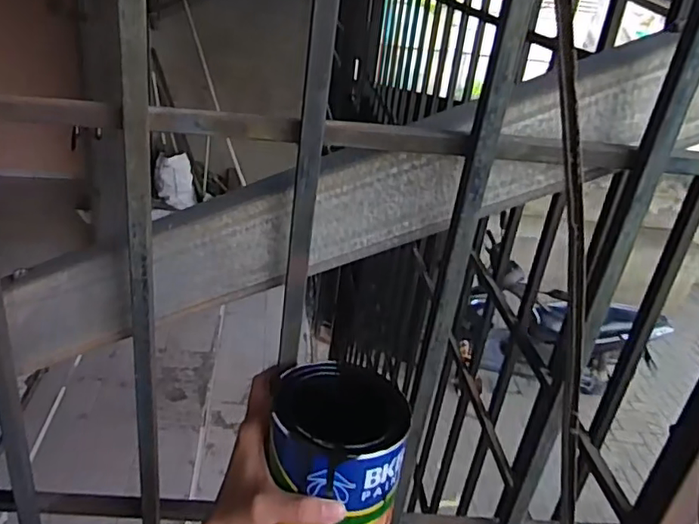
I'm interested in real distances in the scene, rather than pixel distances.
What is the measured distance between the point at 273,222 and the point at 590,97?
246mm

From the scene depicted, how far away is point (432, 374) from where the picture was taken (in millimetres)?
476

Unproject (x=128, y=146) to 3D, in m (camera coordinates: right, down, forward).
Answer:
(-0.145, -0.076, 0.356)

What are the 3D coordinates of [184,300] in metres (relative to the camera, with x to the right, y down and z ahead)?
(-0.137, 0.031, 0.460)

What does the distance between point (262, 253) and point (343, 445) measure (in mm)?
155

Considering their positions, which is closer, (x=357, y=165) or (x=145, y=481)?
(x=357, y=165)

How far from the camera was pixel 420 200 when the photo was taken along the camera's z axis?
1.457 ft

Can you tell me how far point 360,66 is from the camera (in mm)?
2515

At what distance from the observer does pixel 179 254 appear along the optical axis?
442mm

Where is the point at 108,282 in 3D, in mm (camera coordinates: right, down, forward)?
(-200, 16, 455)

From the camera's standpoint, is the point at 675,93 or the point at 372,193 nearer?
the point at 675,93

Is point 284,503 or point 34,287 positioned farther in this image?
point 34,287

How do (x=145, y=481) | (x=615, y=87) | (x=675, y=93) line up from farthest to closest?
(x=145, y=481)
(x=615, y=87)
(x=675, y=93)

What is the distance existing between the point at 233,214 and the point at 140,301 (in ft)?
0.314

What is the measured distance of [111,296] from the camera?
0.460 meters

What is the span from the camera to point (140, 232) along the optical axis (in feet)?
1.265

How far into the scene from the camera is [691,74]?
1.207 feet

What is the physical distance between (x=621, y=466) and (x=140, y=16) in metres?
0.673

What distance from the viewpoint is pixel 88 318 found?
456 millimetres

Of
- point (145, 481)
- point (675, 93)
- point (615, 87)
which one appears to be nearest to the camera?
point (675, 93)

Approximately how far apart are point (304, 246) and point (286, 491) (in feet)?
0.548

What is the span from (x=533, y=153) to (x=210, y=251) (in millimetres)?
248

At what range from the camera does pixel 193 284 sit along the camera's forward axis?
0.455 m
